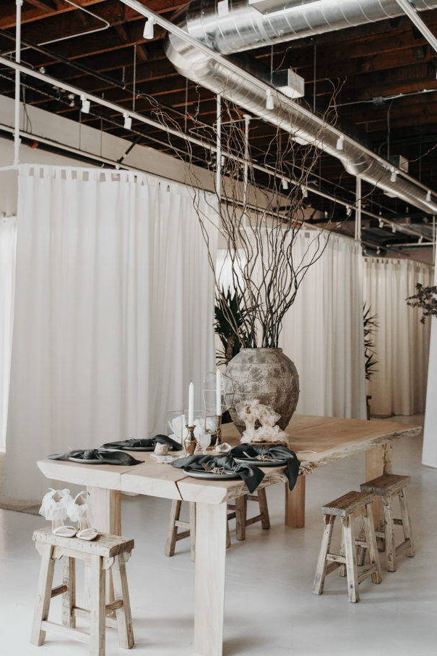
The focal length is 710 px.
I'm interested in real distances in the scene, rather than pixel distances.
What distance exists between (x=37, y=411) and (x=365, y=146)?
4134 mm

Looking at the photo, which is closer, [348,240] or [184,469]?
[184,469]

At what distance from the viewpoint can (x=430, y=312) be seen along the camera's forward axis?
6270 mm

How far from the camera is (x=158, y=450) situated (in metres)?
3.14

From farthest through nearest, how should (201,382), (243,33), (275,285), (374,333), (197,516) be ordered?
1. (374,333)
2. (201,382)
3. (243,33)
4. (275,285)
5. (197,516)

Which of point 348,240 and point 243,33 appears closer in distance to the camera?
point 243,33

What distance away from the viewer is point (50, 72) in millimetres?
7001

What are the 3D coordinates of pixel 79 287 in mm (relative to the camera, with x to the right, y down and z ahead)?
(-1029, -301, 5242)

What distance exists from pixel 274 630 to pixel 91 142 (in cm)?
631

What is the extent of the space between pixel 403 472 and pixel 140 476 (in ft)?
13.8

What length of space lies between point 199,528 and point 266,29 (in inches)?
123

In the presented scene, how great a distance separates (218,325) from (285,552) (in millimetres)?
3515

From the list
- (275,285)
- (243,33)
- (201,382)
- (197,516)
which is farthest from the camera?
(201,382)

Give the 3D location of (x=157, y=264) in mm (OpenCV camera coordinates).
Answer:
(-487, -508, 5625)

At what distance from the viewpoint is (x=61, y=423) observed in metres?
5.17

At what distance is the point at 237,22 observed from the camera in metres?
4.45

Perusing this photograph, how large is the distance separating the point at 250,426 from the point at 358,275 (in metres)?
5.86

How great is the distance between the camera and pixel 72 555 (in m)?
2.80

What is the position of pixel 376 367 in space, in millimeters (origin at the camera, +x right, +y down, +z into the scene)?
(2503, 633, 11209)

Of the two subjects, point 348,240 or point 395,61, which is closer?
point 395,61

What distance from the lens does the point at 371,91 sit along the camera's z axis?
699cm

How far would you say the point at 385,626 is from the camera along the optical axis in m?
3.12

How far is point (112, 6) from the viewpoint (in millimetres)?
5453
